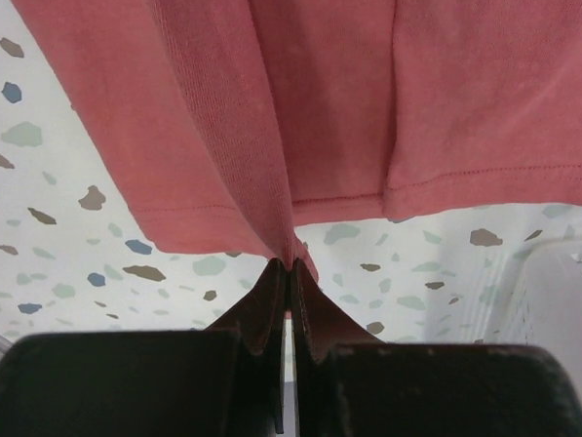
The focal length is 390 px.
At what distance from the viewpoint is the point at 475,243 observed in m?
0.222

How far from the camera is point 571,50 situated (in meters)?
0.144

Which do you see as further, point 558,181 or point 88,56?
point 558,181

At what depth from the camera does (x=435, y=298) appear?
26.3cm

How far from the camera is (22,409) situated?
30 mm

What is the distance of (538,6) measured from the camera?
0.437 feet

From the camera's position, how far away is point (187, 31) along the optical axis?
0.115m

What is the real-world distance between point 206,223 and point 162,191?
2.9 centimetres

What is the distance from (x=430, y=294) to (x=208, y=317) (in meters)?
0.160

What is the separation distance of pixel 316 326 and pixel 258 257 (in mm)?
156

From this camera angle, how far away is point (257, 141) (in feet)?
0.441

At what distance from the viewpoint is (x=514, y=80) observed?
0.500 ft

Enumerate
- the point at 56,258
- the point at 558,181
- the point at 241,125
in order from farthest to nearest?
the point at 56,258 → the point at 558,181 → the point at 241,125

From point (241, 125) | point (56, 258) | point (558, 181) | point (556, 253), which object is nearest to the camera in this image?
point (241, 125)

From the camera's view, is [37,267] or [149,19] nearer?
[149,19]

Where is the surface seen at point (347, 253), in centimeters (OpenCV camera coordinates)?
(3.4, 2.1, 23.0)

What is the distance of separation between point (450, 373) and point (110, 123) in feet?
0.576

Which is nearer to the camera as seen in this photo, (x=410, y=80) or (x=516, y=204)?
(x=410, y=80)

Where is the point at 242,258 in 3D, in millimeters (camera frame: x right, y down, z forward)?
(-30, 24, 236)

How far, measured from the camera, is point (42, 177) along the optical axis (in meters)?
0.192

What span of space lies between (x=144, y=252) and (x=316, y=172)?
0.392 feet

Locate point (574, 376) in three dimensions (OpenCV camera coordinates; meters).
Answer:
(0.117, 0.065, 0.155)

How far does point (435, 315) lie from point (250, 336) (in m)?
0.237
